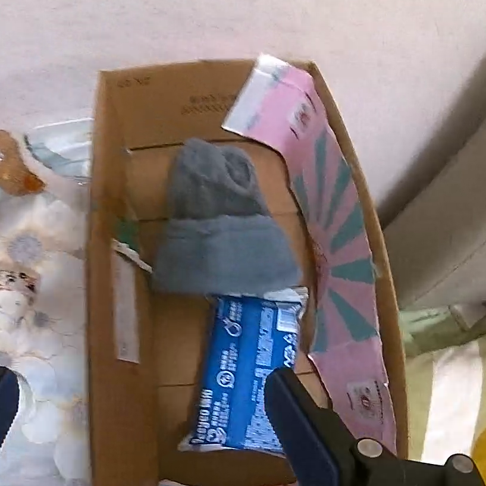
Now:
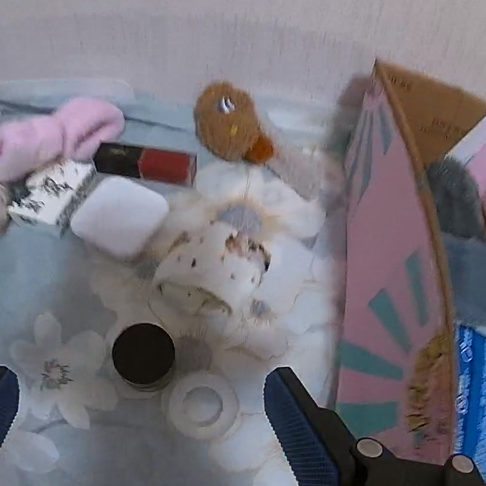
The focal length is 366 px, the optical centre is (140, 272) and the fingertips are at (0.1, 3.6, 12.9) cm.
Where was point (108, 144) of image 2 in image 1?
out of view
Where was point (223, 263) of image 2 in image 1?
out of view
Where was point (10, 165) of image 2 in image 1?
out of view
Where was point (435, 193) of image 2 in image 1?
[181, 179]
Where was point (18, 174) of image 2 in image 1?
out of view
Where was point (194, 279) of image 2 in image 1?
out of view
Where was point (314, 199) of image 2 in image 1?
[83, 213]
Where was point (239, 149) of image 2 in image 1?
[16, 188]
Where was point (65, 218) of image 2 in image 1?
out of view
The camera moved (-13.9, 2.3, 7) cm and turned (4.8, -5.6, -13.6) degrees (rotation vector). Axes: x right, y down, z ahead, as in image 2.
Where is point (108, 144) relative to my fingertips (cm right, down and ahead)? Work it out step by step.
Same point in image 1: out of view, so can't triangulate
Depth by eye ≈ 27.3 cm
Right of the camera ≈ -2.5 cm
Down from the camera ≈ -10.0 cm
From the fingertips = (right, down, depth) - fingertips = (-2.5, -10.0, 27.3) - (0.1, 3.6, 12.9) = (-2.6, -13.6, 14.4) cm
Would closing now pinch that exact spot? no
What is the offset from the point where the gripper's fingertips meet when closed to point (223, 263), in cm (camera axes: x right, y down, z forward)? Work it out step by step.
Same point in image 1: out of view, so can't triangulate
Depth by eye ≈ 21.5 cm
Right of the camera = (x - centre x) × depth / focal length = (223 - 140) × 21.5 / 366 = 4.9 cm
Down from the camera = (y - centre y) × depth / focal length = (263 - 272) × 21.5 / 366 = -0.5 cm
From the fingertips = (right, down, depth) - fingertips = (4.9, -0.5, 21.5) - (0.1, 3.6, 12.9) = (4.8, -4.1, 8.6) cm
Would closing now pinch that exact spot? no
